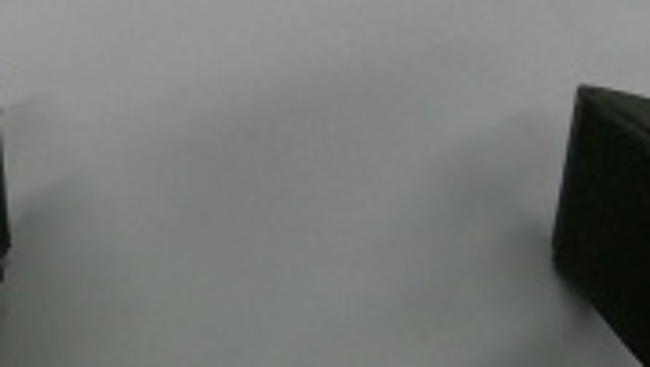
I want to know how far the point at (433, 19) is from the camera.
13 centimeters or so.

I want to know how far the point at (306, 190) is from the camera.
11 centimeters or so.

I want to know how far the point at (415, 19) is from the camera.
12 centimeters or so.

I want to know how far the point at (281, 187) is from the camera.
11 centimeters or so.

I want to know how far the point at (81, 267) is from the camera.
10 centimeters or so.

